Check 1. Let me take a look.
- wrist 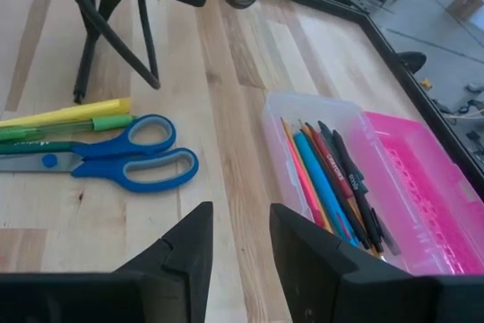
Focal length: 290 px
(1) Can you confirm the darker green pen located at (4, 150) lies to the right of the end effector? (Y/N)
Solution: N
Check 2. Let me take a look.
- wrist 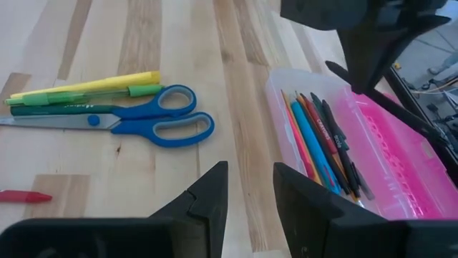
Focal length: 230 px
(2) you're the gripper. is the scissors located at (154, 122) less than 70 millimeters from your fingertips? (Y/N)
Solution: N
